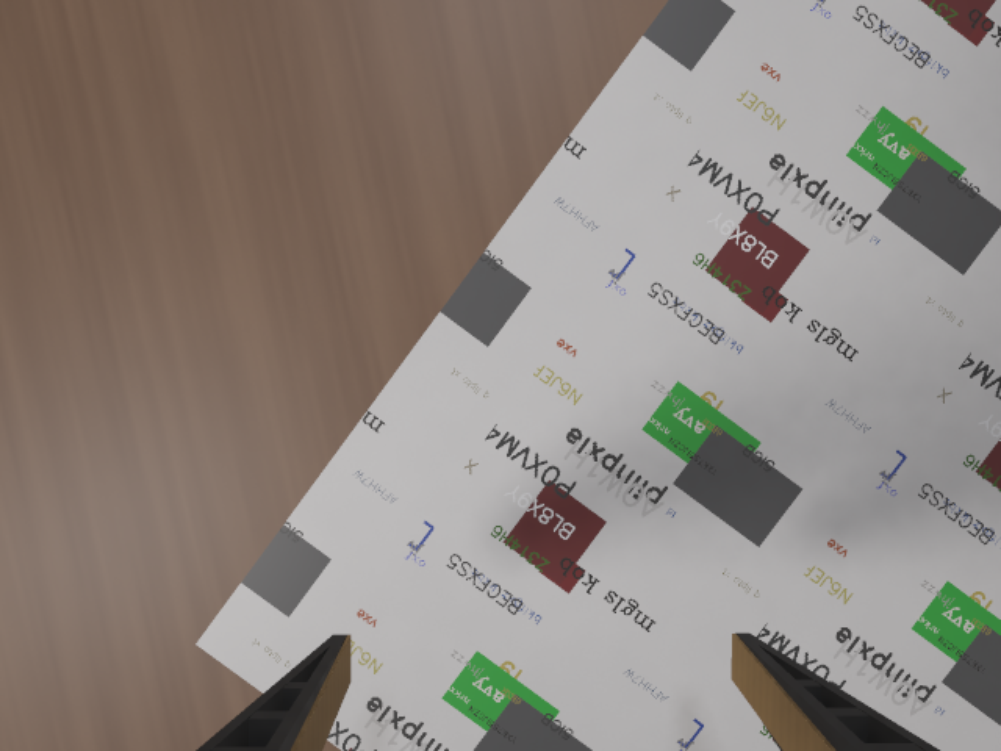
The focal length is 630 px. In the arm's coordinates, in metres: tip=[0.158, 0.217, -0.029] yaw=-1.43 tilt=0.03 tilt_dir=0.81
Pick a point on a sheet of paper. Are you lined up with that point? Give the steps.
Sheet of paper: at (688, 413)
Going straight down, the gripper lands at: (531, 579)
Offset right in the image ≈ 0.039 m
Offset up in the image ≈ 0.042 m
Image right, in the arm's axes = (cos(yaw), sin(yaw)) = (cos(-1.43), sin(-1.43)) = (0.140, -0.990)
Image up, in the arm's axes = (-sin(yaw), cos(yaw)) = (0.990, 0.140)
Move = offset right · image right + offset up · image up = 0.039 · (0.140, -0.990) + 0.042 · (0.990, 0.140) = (0.047, -0.033) m
New position = tip + move = (0.158, 0.217) + (0.047, -0.033) = (0.205, 0.184) m
Distance to move = √(0.047² + (-0.033)²) = 0.057 m
Lined up (within 0.02 m)? 0.057 ≥ 0.02, so no
